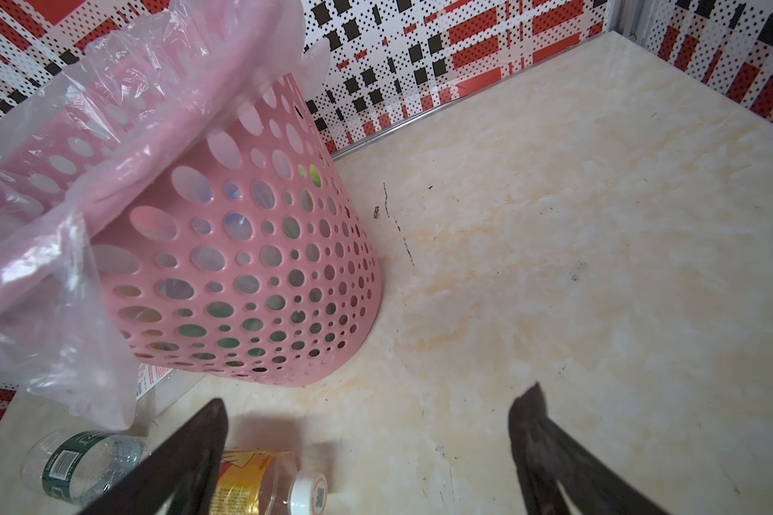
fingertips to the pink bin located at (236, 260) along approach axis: 7.3 cm
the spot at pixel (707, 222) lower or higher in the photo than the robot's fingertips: Higher
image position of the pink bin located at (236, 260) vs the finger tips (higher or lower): Higher
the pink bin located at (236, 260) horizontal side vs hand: Left
